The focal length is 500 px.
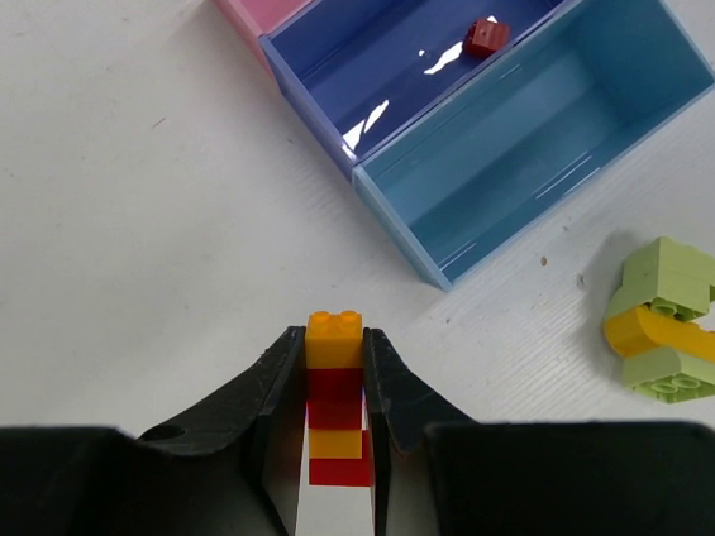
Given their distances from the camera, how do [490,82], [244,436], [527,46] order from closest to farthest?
[244,436]
[527,46]
[490,82]

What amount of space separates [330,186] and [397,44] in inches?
3.71

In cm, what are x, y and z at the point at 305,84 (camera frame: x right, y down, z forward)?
(-3.1, -11.1, 30.1)

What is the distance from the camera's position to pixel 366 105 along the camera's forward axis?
303 mm

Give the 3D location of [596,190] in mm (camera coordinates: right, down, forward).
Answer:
(149, -48, 310)

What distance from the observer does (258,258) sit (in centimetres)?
30.7

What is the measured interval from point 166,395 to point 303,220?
0.139 metres

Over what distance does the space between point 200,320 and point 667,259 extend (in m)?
0.276

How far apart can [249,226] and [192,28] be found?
0.414 ft

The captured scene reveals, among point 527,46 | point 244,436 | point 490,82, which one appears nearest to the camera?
point 244,436

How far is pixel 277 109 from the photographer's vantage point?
0.306 metres

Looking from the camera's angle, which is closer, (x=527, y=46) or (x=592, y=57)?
(x=527, y=46)

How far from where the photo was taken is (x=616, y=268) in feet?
1.022

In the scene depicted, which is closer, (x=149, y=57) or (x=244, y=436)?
(x=244, y=436)

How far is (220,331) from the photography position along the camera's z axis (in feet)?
1.006

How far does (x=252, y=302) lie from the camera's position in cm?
30.7

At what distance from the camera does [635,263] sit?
298 millimetres

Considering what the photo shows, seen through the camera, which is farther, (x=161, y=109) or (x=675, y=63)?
(x=161, y=109)

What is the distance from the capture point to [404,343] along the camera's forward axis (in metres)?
0.309

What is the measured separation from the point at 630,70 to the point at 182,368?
31.5 cm

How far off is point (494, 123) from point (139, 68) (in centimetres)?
21.9

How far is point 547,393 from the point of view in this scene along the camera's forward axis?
31.1 cm

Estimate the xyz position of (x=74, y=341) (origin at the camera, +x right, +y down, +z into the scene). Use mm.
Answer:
(-178, 46, 305)
